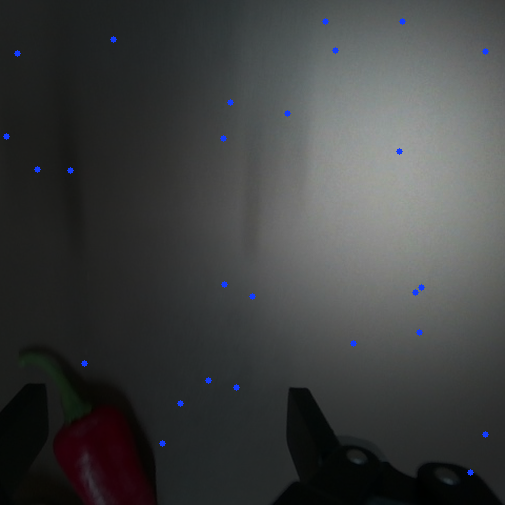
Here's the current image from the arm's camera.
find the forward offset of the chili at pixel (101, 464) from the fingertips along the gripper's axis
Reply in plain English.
Counting only the direction the gripper points, the chili at pixel (101, 464) is ahead of the jaw tips by 5.7 cm.
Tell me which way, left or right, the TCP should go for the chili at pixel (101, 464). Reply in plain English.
To reach the chili at pixel (101, 464), the hand has to go left.
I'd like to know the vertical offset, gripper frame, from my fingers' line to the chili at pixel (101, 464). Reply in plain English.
To bring the jaws onto the chili at pixel (101, 464) vertically in the wrist view, the gripper should travel 5.9 cm down.
